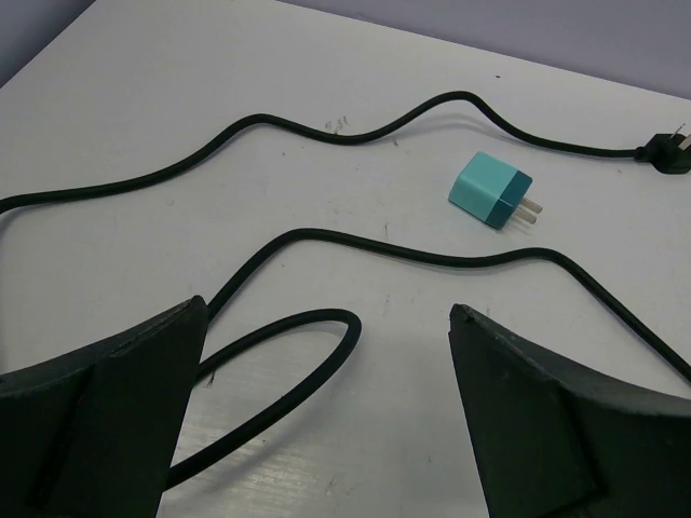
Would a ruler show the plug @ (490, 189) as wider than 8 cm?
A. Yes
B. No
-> B
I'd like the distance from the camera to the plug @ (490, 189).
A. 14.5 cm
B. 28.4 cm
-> B
